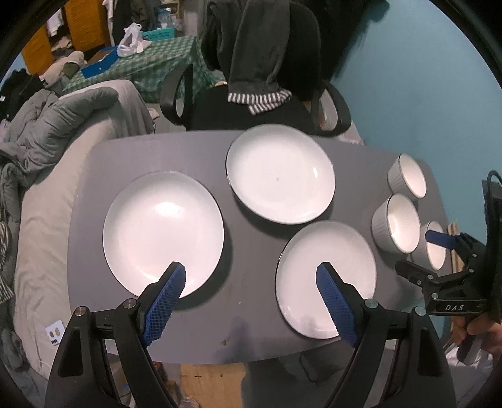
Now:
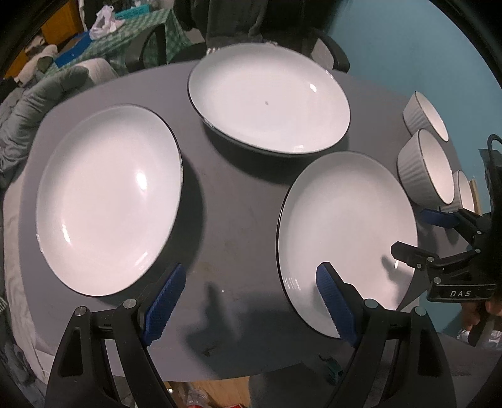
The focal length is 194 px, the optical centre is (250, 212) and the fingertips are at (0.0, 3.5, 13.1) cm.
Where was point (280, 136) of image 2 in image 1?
[284, 207]
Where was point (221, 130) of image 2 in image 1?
[248, 204]
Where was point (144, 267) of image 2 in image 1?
[190, 290]
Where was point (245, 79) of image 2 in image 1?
[265, 157]
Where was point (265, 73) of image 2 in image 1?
[280, 152]
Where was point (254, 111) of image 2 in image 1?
[269, 185]
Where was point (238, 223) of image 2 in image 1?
[251, 263]
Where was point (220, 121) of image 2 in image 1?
[245, 193]
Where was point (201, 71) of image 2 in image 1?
[236, 148]
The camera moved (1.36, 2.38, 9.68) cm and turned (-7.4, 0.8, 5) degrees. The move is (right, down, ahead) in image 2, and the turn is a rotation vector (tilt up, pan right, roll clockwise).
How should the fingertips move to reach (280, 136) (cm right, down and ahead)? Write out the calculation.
In image 1: (284, 207)
Lens distortion: too large to triangulate
Estimated depth: about 16.2 cm
Right of the camera: about 2.7 cm
Down from the camera: about -6.7 cm
Offset = (right, down, depth) - fingertips = (2.7, -6.7, 16.2) - (0.0, 3.5, 13.1) = (2.7, -10.2, 3.1) cm
Between the fingers? no
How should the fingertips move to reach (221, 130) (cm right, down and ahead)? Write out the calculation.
In image 1: (248, 204)
Lens distortion: too large to triangulate
Estimated depth: about 13.8 cm
Right of the camera: about -2.2 cm
Down from the camera: about -6.2 cm
Offset = (right, down, depth) - fingertips = (-2.2, -6.2, 13.8) - (0.0, 3.5, 13.1) = (-2.2, -9.7, 0.7) cm
Between the fingers? no
